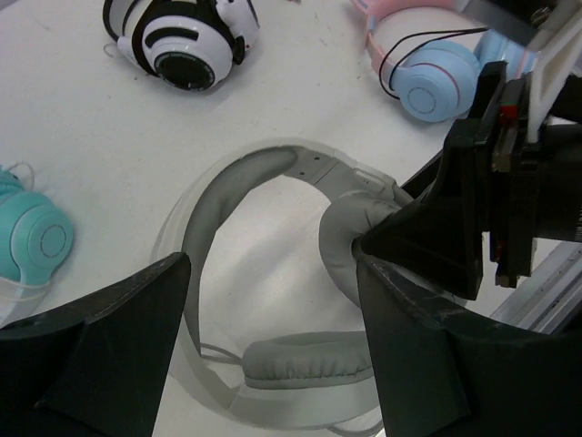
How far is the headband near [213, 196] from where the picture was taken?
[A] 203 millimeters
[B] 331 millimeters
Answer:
[A] 203 millimeters
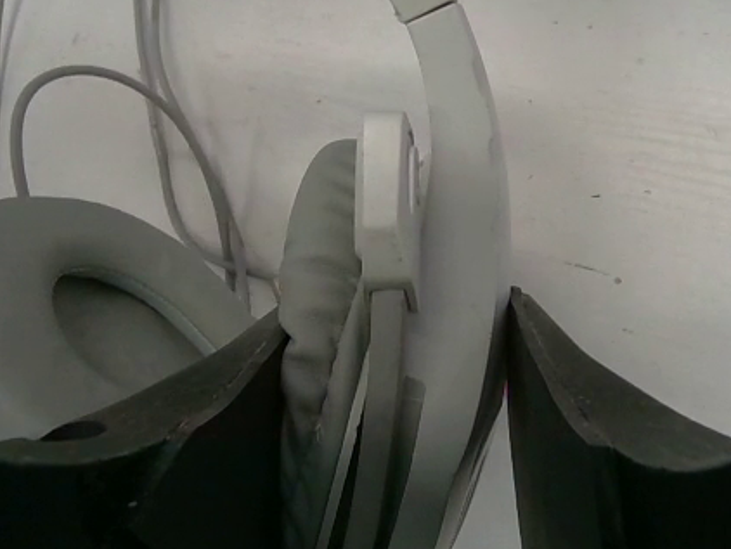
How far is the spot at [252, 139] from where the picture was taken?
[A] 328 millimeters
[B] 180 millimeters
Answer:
[A] 328 millimeters
